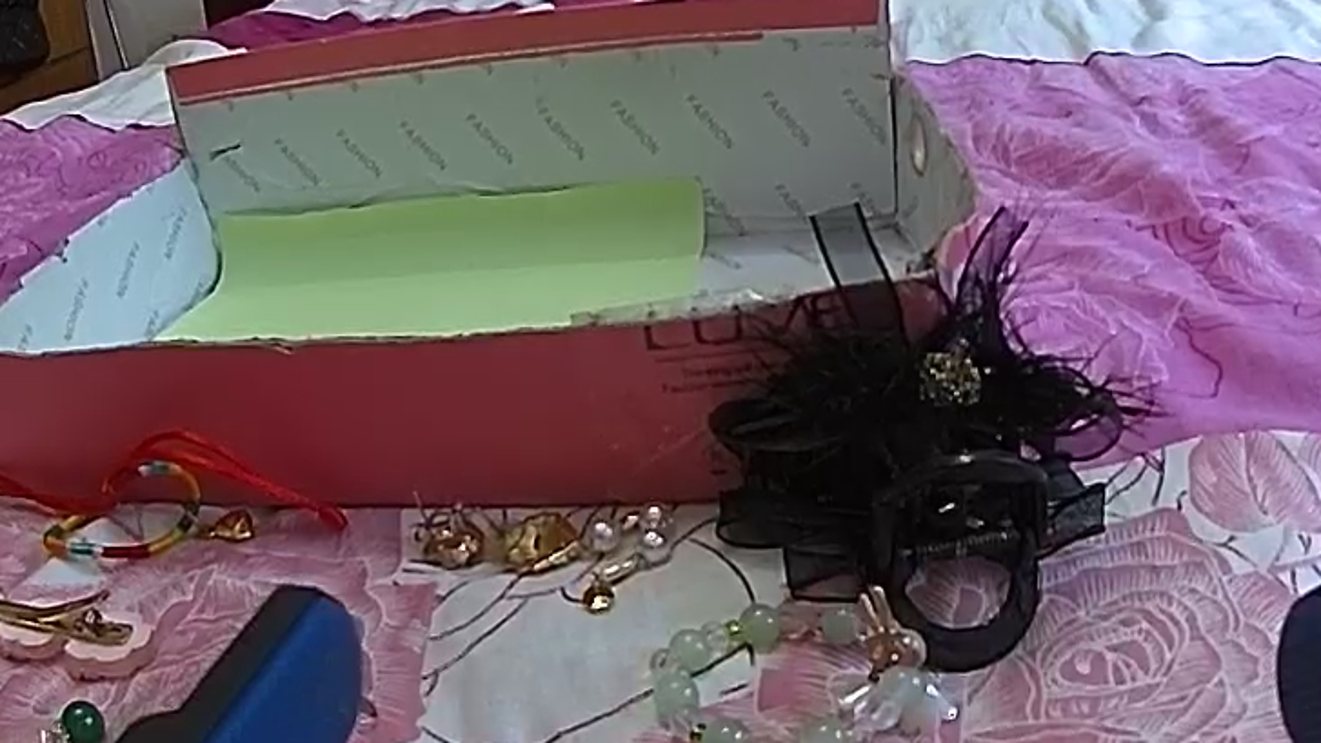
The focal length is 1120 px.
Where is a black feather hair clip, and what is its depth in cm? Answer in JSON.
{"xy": [885, 455], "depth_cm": 20.7}
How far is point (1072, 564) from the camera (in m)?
0.215
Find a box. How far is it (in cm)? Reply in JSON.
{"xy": [774, 102], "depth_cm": 36.5}
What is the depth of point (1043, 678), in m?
0.185
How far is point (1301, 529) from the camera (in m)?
0.215
